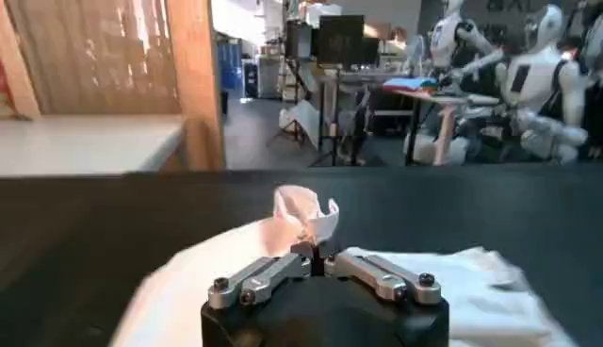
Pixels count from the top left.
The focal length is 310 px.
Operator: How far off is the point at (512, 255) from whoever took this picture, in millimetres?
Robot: 387 millimetres
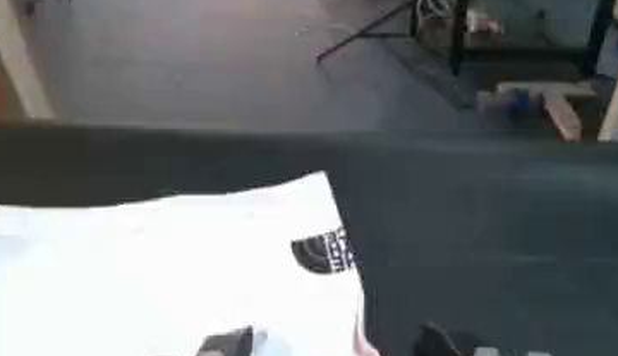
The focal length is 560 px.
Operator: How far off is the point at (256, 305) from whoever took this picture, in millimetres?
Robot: 241 millimetres
